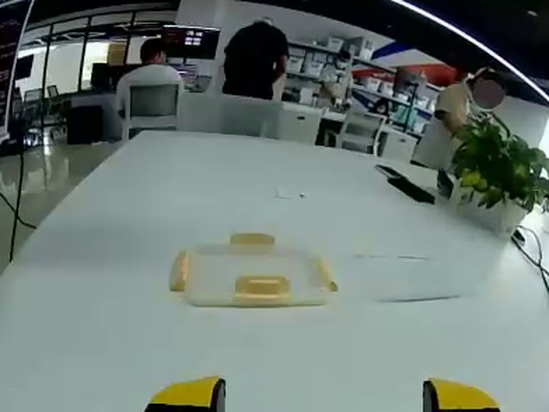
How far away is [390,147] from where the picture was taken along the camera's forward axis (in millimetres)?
3241

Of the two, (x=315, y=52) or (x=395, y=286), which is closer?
(x=395, y=286)

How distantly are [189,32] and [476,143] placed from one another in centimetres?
314.7

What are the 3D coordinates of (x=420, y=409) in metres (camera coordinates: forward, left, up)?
(0.200, -0.130, -0.187)

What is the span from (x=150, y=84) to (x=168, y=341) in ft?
7.033

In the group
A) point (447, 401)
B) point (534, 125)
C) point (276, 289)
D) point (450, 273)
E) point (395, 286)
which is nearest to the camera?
point (447, 401)

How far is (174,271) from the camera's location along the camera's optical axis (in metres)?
0.349

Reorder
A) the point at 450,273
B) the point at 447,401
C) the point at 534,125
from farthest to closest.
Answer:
the point at 534,125 → the point at 450,273 → the point at 447,401

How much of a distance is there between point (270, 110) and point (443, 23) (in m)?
4.629

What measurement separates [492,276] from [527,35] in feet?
17.152

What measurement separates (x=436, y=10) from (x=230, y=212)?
17.374ft

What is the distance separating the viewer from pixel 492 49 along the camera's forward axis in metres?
3.858

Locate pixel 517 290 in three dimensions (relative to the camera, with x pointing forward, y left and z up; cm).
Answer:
(41.2, -46.6, -15.2)

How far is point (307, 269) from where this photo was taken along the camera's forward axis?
387mm

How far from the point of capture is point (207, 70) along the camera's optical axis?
10.134ft

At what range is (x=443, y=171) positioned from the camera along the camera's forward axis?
35.46 inches

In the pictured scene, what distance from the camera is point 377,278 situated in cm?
39.7

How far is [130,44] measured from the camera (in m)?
4.563

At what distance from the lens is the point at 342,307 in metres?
0.332

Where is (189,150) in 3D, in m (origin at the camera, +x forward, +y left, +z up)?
(0.857, 0.257, 0.169)

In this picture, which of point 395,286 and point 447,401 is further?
point 395,286

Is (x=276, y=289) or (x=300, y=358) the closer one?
(x=300, y=358)

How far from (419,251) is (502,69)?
671.4cm
